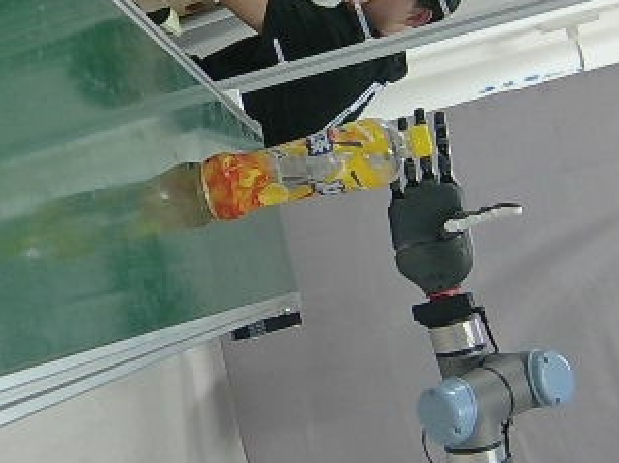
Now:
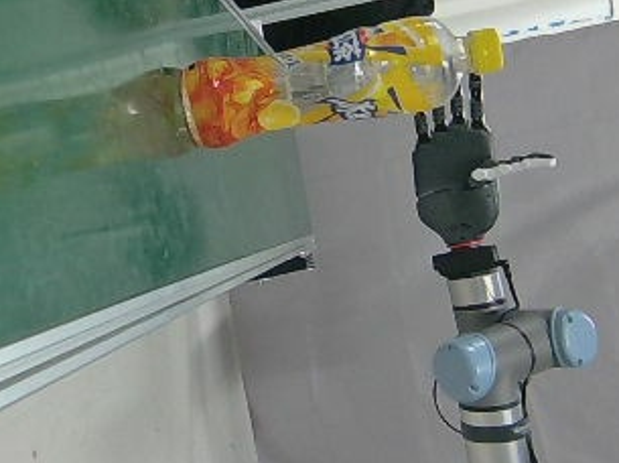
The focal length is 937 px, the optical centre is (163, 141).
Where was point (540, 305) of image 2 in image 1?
[519, 348]
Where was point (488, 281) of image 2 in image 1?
[467, 327]
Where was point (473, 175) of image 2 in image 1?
[446, 227]
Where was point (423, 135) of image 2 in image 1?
[396, 191]
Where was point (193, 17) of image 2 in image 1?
[175, 91]
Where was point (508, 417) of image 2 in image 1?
[492, 457]
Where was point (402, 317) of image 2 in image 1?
[391, 369]
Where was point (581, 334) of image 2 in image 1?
[557, 373]
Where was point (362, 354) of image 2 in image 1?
[354, 407]
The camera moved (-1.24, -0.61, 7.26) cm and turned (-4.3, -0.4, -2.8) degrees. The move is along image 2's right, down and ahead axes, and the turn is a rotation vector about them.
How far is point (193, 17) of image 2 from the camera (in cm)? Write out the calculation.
Match in image 1: (175, 91)
Lens distortion: small
Corrected for the turn = (175, 91) rotated by (4.3, 0.4, 2.8) degrees = (186, 21)
Disparity in x = 186 - 193 = -7 px, too small to triangulate
Depth ≈ 76.0 cm
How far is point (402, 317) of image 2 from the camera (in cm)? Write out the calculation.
Match in image 1: (391, 369)
Lens distortion: small
Corrected for the turn = (391, 369) rotated by (4.3, 0.4, 2.8) degrees = (385, 307)
Disparity in x = 385 - 402 = -17 px
Pixels from centre = 385 - 163 = 222 px
Depth = (focal length · move right - pixels from centre · move ahead) / disparity = (937 · (-1.24) - 222 · 7.26) / (-17) = (-1161.88 - 1611.72) / (-17) = -2773.6 / (-17) = 163.2 cm
